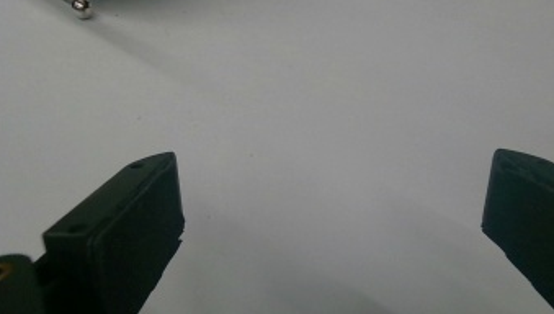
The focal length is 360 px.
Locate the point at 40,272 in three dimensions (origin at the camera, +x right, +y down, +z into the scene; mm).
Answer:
(-39, 19, 62)

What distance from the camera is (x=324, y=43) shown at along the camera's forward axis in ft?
0.753

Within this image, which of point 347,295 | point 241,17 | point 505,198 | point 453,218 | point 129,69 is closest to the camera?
point 505,198

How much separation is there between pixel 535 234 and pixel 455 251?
0.070 metres

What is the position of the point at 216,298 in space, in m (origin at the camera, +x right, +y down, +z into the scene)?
(-0.020, 0.048, 0.123)

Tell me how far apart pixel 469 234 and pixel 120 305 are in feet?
0.434

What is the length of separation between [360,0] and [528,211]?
9.48 inches

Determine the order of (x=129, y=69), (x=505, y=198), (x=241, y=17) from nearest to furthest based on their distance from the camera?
(x=505, y=198), (x=129, y=69), (x=241, y=17)

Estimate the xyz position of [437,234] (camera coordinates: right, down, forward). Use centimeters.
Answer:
(6.6, 3.2, 14.2)

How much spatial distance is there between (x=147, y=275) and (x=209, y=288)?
5.4cm

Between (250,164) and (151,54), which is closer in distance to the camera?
(250,164)

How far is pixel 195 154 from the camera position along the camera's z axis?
16.4cm

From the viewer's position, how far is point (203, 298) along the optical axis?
123mm

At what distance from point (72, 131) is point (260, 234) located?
10.2cm

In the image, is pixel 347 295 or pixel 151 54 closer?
pixel 347 295

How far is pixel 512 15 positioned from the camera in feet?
0.896

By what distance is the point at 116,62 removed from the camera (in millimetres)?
205

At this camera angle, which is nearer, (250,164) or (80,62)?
(250,164)

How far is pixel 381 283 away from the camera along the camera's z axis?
0.128m

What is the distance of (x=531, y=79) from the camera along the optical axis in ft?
0.715

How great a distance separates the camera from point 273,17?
0.811ft

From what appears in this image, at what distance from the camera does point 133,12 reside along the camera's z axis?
242 mm
